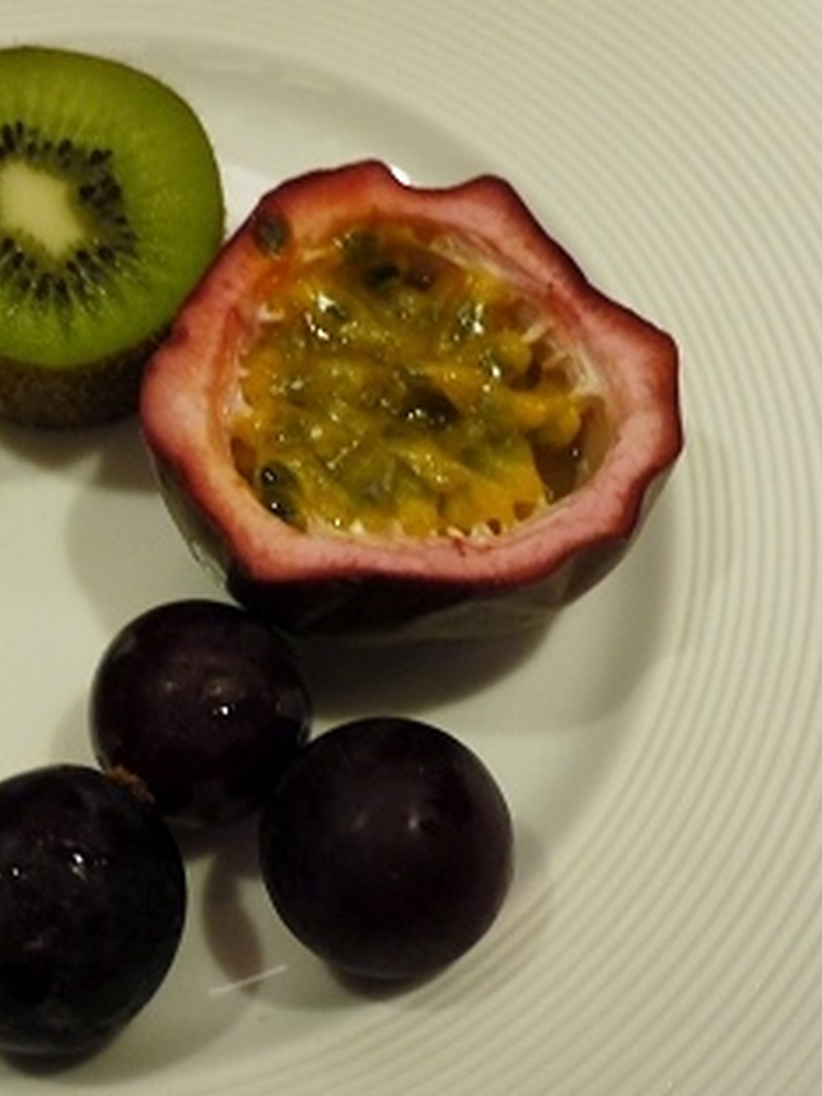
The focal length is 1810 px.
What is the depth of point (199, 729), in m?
0.21
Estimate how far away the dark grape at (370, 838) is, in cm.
21.7
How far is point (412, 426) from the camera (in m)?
0.23
